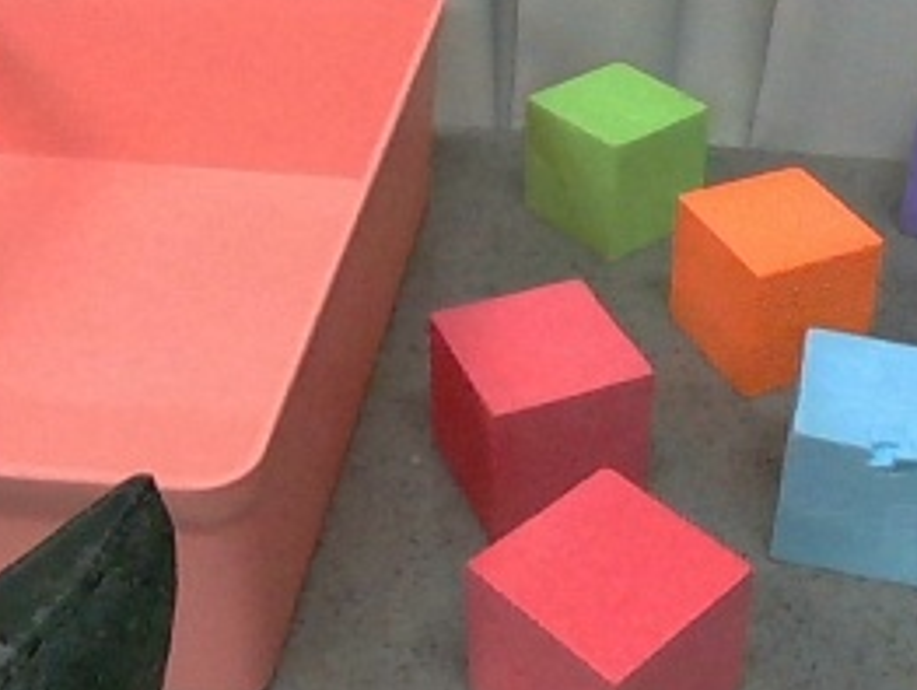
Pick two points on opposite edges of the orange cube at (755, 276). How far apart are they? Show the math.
Physical size ≈ 8.3 cm
Opposite edges: (684, 325), (852, 211)
Size in the image = √((852 − 684)² + (325 − 211)²) = 203 px
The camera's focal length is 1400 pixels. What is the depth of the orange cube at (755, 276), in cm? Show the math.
Distance = focal length × physical size ÷ size in the image = 1400 × 8.3 ÷ 203 = 57.2 cm
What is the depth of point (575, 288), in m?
0.51
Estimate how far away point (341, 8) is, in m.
0.63
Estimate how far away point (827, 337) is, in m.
0.49
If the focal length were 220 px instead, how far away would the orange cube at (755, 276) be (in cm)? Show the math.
Distance = focal length × physical size ÷ size in the image = 220 × 8.3 ÷ 203 = 9.0 cm
